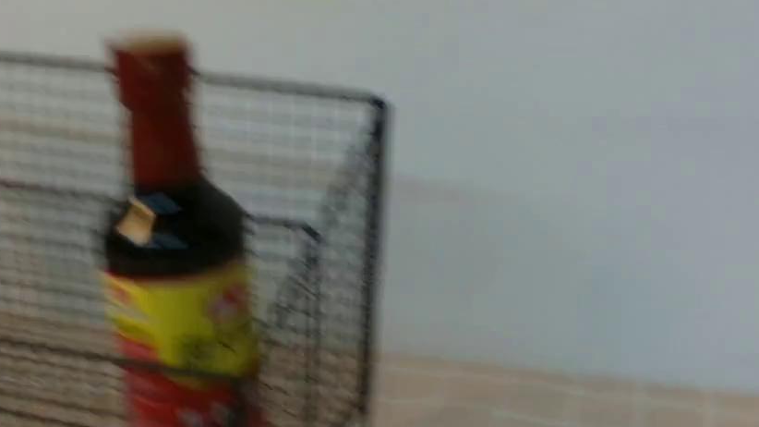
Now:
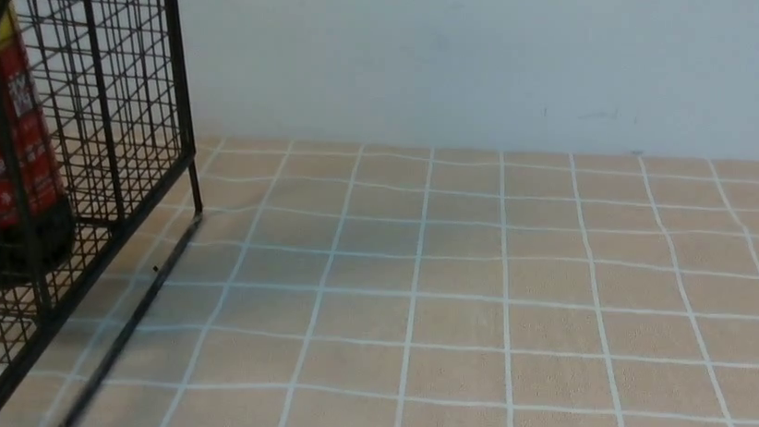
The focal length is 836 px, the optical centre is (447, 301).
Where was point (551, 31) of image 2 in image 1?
[691, 288]
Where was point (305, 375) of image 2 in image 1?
out of view
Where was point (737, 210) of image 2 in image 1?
out of view
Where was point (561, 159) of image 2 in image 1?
[696, 396]
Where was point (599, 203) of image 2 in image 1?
out of view
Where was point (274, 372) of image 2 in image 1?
out of view
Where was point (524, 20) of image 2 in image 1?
[666, 278]
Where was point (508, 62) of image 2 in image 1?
[649, 310]
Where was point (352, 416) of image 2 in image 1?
out of view
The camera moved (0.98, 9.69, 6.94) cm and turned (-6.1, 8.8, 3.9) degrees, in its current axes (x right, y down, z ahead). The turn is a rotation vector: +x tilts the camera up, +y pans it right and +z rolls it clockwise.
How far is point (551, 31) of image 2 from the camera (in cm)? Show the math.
Same point in image 1: (691, 288)
Lens distortion: small
With the camera's turn undone = (691, 288) rotated by (6.1, -8.8, -3.9) degrees = (554, 188)
Disparity in y = 188 - 31 = 157 px
Pixels from centre = 188 - 301 = -113 px
Depth = (focal length * move down - pixels from centre * move ahead) / disparity = (836 * 9.69 - (-113) * 6.94) / 157 = (8100.84 - (-784.22)) / 157 = 8885.06 / 157 = 56.6 cm
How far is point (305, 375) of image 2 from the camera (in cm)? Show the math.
Same point in image 1: out of view, so can't triangulate
Estimated depth: about 40.2 cm
